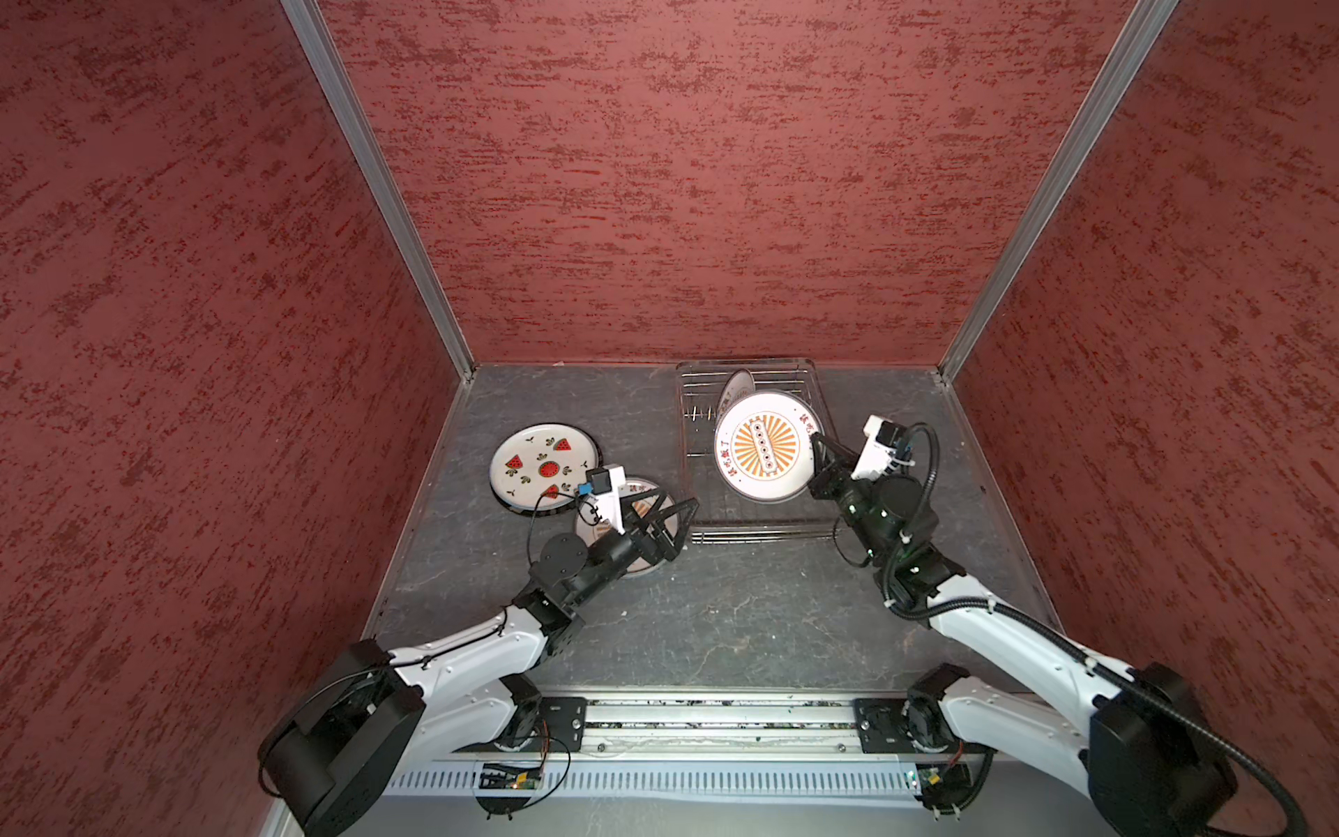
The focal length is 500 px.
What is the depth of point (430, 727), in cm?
51.6
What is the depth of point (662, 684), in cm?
79.2
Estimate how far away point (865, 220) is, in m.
0.981
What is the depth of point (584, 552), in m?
0.608
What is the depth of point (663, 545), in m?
0.667
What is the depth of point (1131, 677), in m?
0.439
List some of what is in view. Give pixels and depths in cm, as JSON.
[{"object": "white perforated cable tray", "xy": [747, 780], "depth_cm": 71.1}, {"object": "aluminium base rail", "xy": [618, 727], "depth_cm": 76.5}]
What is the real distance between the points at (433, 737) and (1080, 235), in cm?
120.4
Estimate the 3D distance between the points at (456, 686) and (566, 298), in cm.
81.9
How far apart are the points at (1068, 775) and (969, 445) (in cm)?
78.1
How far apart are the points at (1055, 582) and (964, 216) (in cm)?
71.2
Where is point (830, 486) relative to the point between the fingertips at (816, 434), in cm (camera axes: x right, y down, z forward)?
0.0, 6.9, -7.8
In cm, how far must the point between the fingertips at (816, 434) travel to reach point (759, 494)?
13.0
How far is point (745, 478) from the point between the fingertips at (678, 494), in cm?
13.1
